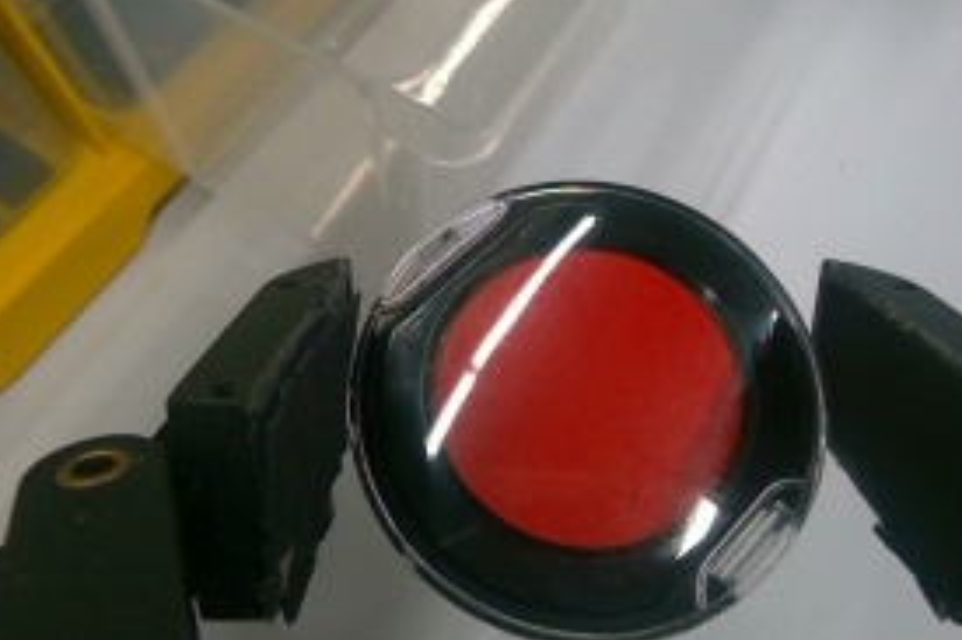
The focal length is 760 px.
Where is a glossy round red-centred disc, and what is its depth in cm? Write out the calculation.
Location: (585, 368)
Edge pixels: (439, 398), (739, 398)
Span in pixels = 739 − 439 = 300 px
Actual span ≈ 3.4 cm
Distance = focal length × actual span ÷ span in pixels = 760 × 3.4 ÷ 300 = 8.6 cm
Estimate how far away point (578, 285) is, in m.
0.09
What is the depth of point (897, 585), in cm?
18.0
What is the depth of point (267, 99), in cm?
13.7
